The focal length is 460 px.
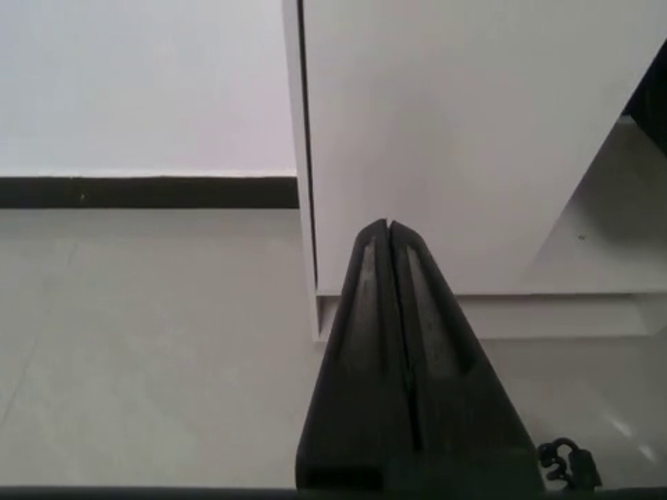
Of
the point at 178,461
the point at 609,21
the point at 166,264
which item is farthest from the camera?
the point at 166,264

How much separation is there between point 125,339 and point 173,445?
0.611 feet

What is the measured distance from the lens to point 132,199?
82.2cm

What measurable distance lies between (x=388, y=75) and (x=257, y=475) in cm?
52.7

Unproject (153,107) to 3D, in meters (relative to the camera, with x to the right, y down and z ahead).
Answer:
(-0.274, -0.217, 0.699)

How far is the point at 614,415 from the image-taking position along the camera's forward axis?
65.8cm

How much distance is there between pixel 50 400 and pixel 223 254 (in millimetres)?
330

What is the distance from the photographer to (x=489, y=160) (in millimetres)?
416

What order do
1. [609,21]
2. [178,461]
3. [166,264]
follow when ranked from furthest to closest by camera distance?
[166,264]
[178,461]
[609,21]

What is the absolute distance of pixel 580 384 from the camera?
68.4 centimetres

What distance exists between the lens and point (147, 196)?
82.1cm

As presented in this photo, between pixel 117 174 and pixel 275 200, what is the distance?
273mm

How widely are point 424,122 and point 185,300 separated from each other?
523 mm

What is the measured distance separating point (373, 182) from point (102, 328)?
52.9 centimetres

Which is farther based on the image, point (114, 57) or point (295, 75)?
point (114, 57)

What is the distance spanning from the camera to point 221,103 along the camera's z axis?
0.69 m

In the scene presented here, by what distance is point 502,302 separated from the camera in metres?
0.72

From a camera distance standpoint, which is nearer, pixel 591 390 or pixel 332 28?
pixel 332 28

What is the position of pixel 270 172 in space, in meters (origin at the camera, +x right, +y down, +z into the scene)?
(-0.111, -0.134, 0.795)

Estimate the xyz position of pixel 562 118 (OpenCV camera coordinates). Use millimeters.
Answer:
(195, -113, 381)

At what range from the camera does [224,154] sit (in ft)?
2.52

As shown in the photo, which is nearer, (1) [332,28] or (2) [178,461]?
(1) [332,28]

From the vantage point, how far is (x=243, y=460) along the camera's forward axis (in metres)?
0.62
